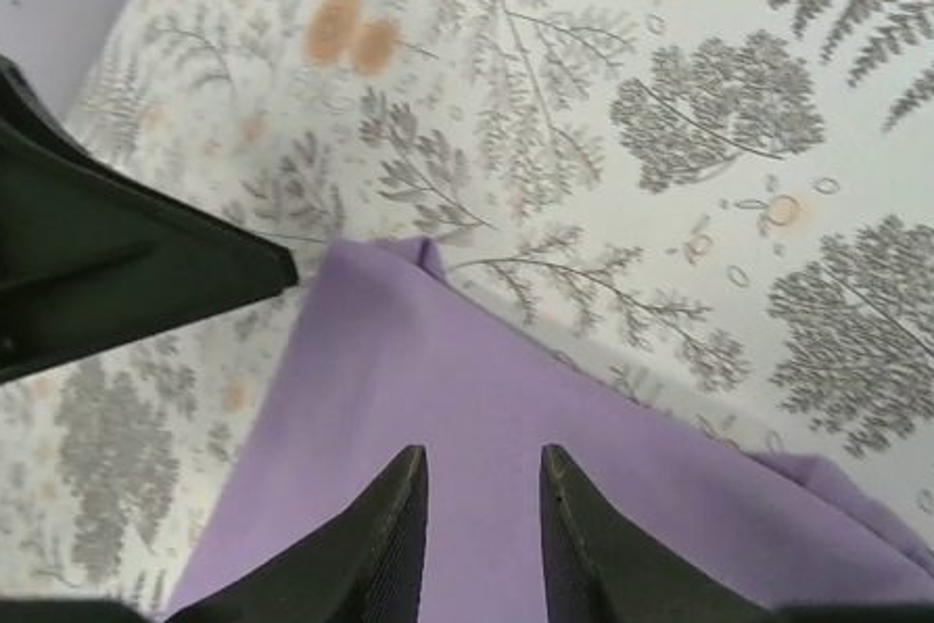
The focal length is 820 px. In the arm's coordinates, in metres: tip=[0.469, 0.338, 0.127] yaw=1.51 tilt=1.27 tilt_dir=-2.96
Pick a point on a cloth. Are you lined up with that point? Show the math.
Cloth: pixel (393, 362)
Where the gripper would land if it went straight down: (702, 515)
Error right in the picture ≈ -0.110 m
Error up in the picture ≈ 0.062 m
Picture right, in the arm's axes = (cos(yaw), sin(yaw)) = (cos(1.51), sin(1.51)) = (0.061, 0.998)
Picture up, in the arm's axes = (-sin(yaw), cos(yaw)) = (-0.998, 0.061)
Move = error right · picture right + error up · picture up = -0.110 · (0.061, 0.998) + 0.062 · (-0.998, 0.061) = (-0.069, -0.106) m
Target = tip + move = (0.469, 0.338) + (-0.069, -0.106) = (0.400, 0.232) m
Length of the move = √((-0.069)² + (-0.106)²) = 0.126 m
Lined up (within 0.02 m)? 0.126 ≥ 0.02, so no
